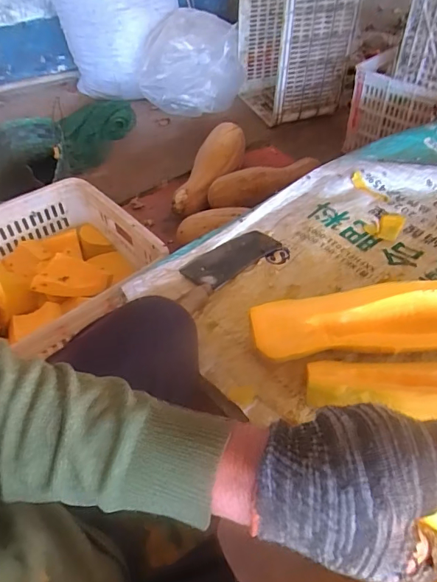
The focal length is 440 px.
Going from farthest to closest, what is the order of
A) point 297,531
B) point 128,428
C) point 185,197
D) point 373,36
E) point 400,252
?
point 373,36 → point 185,197 → point 400,252 → point 128,428 → point 297,531

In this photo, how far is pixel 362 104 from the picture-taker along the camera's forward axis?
1.405 meters

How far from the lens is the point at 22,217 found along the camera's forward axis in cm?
87.8

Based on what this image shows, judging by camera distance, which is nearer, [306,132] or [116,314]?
[116,314]

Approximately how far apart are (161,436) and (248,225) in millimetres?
570

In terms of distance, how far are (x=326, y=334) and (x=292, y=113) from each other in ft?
4.328

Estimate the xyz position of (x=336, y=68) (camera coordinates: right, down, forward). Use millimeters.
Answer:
(429, -810, 1573)

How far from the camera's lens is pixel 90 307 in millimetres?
658

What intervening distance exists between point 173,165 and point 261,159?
30.7 centimetres

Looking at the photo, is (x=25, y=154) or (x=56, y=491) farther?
(x=25, y=154)

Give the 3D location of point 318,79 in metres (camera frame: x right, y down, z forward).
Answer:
(0.366, -0.773, 1.578)

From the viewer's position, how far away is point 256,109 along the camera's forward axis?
1768 mm

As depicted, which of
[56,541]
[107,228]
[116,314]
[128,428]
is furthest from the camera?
[107,228]

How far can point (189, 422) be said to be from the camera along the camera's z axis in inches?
10.58

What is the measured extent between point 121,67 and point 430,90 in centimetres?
108.1

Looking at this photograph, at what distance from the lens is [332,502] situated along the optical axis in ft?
0.709

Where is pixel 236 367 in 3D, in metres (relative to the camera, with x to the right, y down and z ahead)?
(0.024, 0.099, 0.572)

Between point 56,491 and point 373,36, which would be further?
point 373,36

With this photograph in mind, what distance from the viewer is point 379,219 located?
77.3cm

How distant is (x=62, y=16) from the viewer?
1626mm

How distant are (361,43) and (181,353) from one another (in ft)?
7.978

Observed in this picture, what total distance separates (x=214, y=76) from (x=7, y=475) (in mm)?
1685

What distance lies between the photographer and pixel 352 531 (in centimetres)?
21.1
